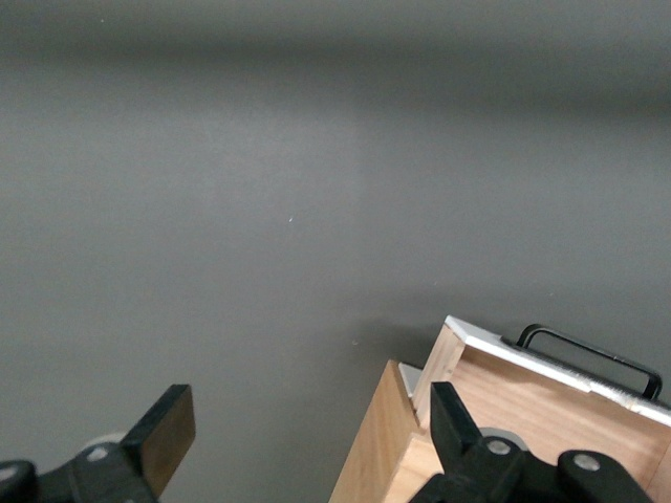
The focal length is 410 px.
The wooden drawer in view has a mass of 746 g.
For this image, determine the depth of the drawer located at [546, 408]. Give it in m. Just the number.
0.481
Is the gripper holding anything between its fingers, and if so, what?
No, the gripper's fingers are apart with nothing held between them.
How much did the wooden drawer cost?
Can't tell from the photo
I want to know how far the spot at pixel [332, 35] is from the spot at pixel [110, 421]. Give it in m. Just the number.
0.659
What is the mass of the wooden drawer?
746 g
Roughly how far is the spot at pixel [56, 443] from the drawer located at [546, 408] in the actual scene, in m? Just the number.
0.715
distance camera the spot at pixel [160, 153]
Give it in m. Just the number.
0.569
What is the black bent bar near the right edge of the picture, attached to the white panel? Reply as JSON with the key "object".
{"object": "handle"}
